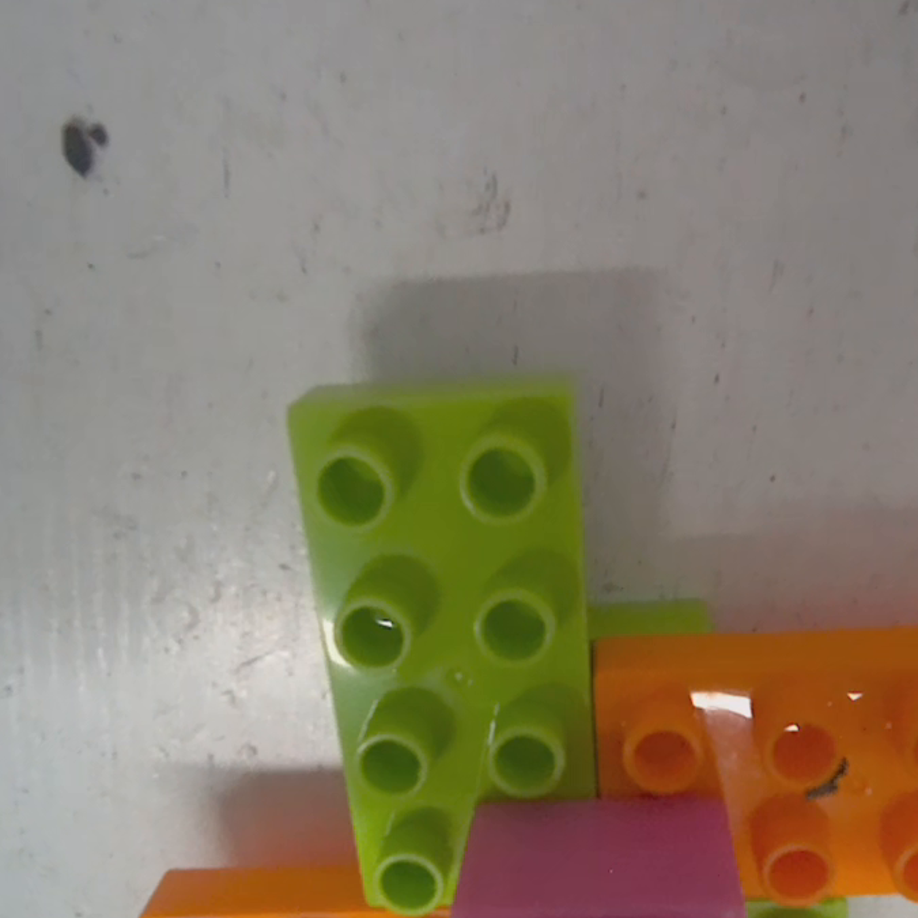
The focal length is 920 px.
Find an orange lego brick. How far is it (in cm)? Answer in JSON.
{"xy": [914, 760], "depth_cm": 10.8}
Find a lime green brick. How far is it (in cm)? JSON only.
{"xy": [444, 483], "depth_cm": 10.1}
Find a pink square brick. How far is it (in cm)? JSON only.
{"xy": [597, 891], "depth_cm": 9.7}
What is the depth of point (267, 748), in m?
0.136
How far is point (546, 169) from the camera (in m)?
0.107
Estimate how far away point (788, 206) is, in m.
0.108
